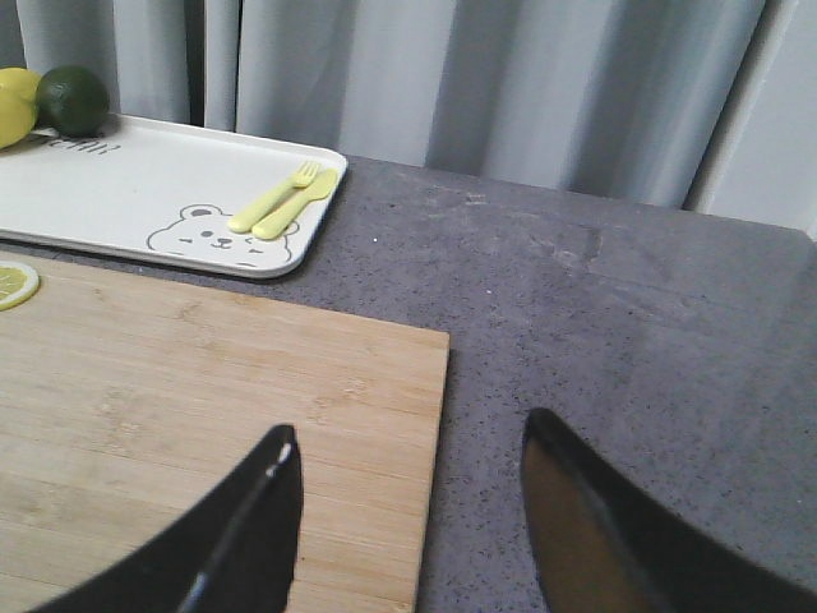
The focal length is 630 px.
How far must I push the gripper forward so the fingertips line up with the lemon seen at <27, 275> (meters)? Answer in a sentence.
The approach-axis offset between the TCP and the lemon seen at <27, 275> is 0.297 meters.

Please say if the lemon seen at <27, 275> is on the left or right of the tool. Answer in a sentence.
From the hand's current position, the lemon seen at <27, 275> is to the left.

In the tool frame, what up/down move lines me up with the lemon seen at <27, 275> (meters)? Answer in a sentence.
The up/down offset of the lemon seen at <27, 275> from the tool axis, in the end effector's frame, is 0.066 meters down.

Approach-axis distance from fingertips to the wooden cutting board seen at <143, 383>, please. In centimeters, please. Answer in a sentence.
In the gripper's forward direction, the gap from the tips to the wooden cutting board seen at <143, 383> measures 21.7 centimeters.

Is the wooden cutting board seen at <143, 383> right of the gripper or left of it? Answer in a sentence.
The side of the gripper that the wooden cutting board seen at <143, 383> is on is the left.

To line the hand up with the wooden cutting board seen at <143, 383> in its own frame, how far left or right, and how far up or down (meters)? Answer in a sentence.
To line the gripper up with the wooden cutting board seen at <143, 383> in its own frame, it should move 0.152 meters left and 0.103 meters down.

